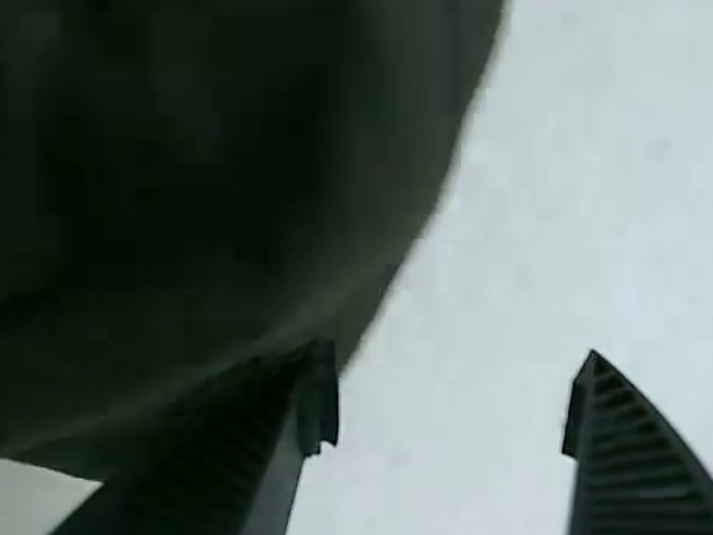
Is it more than 10 centimetres from the camera to the spot at pixel (647, 359)?
A) Yes
B) No
Answer:
A)
Quick one: depth of the spot at pixel (639, 172)?
A) 3.6 centimetres
B) 1.7 centimetres
C) 7.9 centimetres
D) 17.3 centimetres
Answer:
D)
Is the separation between the spot at pixel (603, 239) and the camera under 40 centimetres?
A) Yes
B) No
Answer:
A)
Depth to the spot at pixel (121, 345), please.
A) 31.1 centimetres
B) 60.2 centimetres
C) 8.2 centimetres
D) 16.0 centimetres
Answer:
D)
Please report how much more distance separates the camera from the spot at pixel (628, 351) than from the spot at pixel (123, 389).
A) 0.3 centimetres
B) 2.4 centimetres
C) 0.6 centimetres
D) 1.2 centimetres
Answer:
B)
How far from the spot at pixel (575, 332) is the spot at pixel (123, 389)?
A) 50.1 centimetres
B) 11.1 centimetres
C) 23.6 centimetres
D) 5.2 centimetres
Answer:
B)
Depth to the spot at pixel (575, 332), please.
A) 10.7 centimetres
B) 18.2 centimetres
C) 6.3 centimetres
Answer:
B)
Measure the straight-line distance from the spot at pixel (603, 239) to the spot at pixel (647, 359).
A) 9.0 centimetres
B) 3.5 centimetres
C) 5.6 centimetres
Answer:
B)
